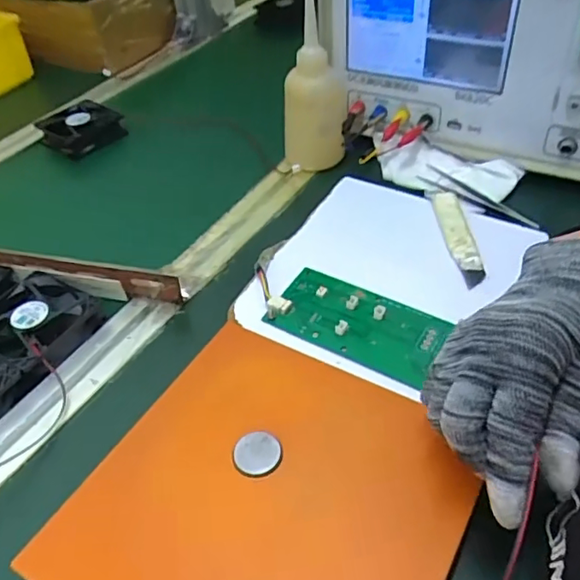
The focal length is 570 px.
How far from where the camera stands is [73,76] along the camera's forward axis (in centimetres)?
82.0

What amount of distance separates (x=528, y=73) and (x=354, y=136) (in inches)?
6.73

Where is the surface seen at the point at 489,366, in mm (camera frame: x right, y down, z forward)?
(95, 36, 274)

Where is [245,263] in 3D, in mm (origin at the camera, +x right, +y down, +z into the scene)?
(-39, -23, 493)

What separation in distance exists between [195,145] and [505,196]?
479 mm

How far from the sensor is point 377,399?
36.7cm

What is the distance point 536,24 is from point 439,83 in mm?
98

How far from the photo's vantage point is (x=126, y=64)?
83.5cm

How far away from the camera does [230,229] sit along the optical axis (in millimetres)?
536

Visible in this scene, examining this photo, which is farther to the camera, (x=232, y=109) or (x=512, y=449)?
(x=232, y=109)

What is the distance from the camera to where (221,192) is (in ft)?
3.123

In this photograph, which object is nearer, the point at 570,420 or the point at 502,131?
the point at 570,420

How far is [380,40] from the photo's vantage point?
1.804 feet

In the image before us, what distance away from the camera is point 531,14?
46.5cm

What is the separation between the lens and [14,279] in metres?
0.495

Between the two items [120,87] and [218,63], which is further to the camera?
[218,63]

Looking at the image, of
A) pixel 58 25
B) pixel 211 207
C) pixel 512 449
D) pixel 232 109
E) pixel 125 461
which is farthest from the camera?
pixel 211 207

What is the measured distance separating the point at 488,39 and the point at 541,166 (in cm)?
12.6

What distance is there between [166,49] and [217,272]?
513 mm

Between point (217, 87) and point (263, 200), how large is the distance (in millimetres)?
371

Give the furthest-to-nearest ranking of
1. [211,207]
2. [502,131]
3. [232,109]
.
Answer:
[211,207] → [232,109] → [502,131]

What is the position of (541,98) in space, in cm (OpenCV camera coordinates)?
(22.1, -16.8, 50.0)

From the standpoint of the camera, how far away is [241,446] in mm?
344
